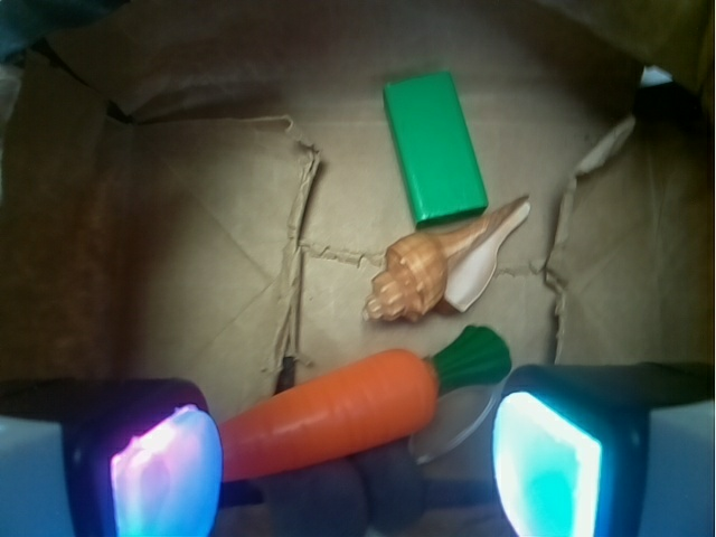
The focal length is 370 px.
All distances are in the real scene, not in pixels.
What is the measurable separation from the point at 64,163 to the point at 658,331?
25.3cm

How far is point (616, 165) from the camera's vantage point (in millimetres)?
149

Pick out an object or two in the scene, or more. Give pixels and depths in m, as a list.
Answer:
- green block [434,148]: 0.149 m
- orange toy carrot [341,412]: 0.115 m
- shell [430,274]: 0.127 m

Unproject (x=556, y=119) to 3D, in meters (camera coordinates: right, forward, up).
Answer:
(0.096, 0.157, 0.069)

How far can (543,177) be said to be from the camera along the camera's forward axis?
156 mm

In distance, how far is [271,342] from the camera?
0.517 feet

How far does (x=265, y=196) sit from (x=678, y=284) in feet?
0.60

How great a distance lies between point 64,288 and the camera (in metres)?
0.15

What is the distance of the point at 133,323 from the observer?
16.6 cm

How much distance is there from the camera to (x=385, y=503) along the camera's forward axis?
0.397 feet

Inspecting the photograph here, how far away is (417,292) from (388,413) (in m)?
0.04

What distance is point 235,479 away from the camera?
0.11 m

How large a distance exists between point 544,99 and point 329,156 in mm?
99

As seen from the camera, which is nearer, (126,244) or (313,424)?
(313,424)

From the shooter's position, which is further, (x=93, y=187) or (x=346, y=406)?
(x=93, y=187)

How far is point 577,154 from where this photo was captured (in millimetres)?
155

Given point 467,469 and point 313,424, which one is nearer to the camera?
point 313,424

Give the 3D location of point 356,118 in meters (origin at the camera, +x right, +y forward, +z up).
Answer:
(0.007, 0.167, 0.071)
